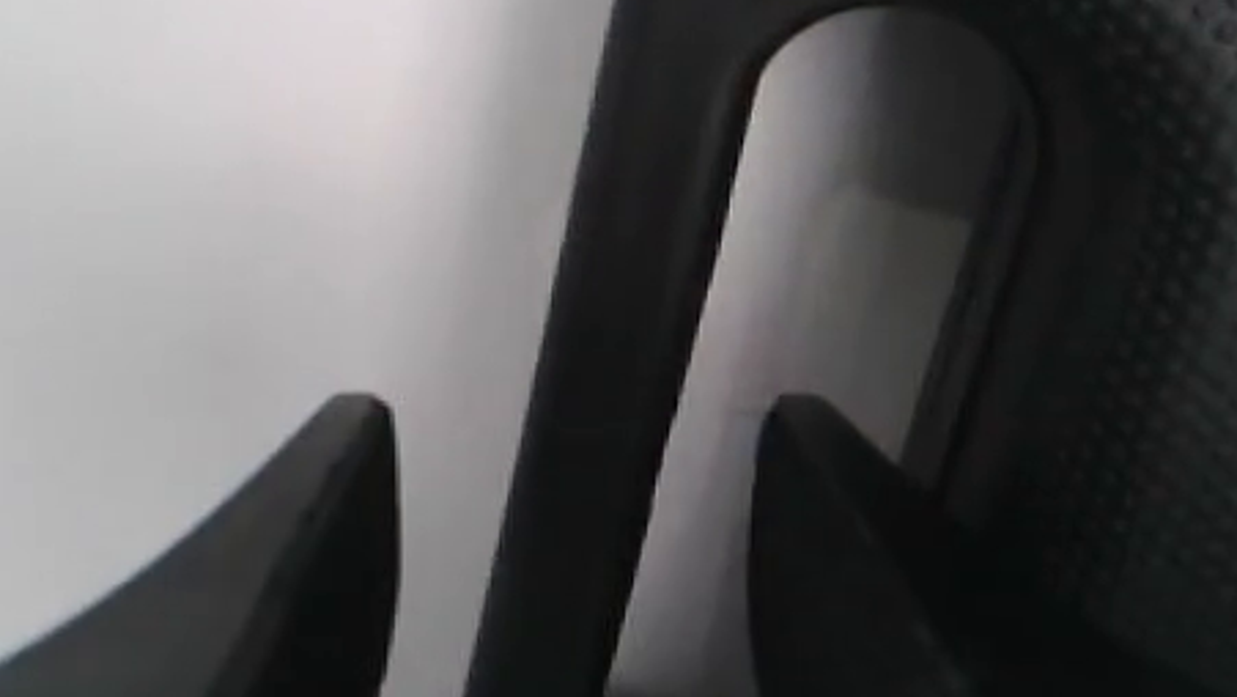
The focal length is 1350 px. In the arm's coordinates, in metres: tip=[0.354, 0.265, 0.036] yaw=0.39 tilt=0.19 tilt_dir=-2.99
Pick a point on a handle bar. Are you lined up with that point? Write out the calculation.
Handle bar: at (615, 273)
Where the gripper would land: (594, 495)
Gap right in the image ≈ 0.001 m
Gap up in the image ≈ 0.022 m
Image right, in the arm's axes = (cos(yaw), sin(yaw)) = (cos(0.39), sin(0.39)) = (0.925, 0.380)
Image up, in the arm's axes = (-sin(yaw), cos(yaw)) = (-0.380, 0.925)
Move = gap right · image right + gap up · image up = 0.001 · (0.925, 0.380) + 0.022 · (-0.380, 0.925) = (-0.007, 0.021) m
Goal = tip + move = (0.354, 0.265) + (-0.007, 0.021) = (0.347, 0.286) m
Length of the move = √((-0.007)² + 0.021²) = 0.022 m
Lined up (within 0.02 m)? 0.022 ≥ 0.02, so no
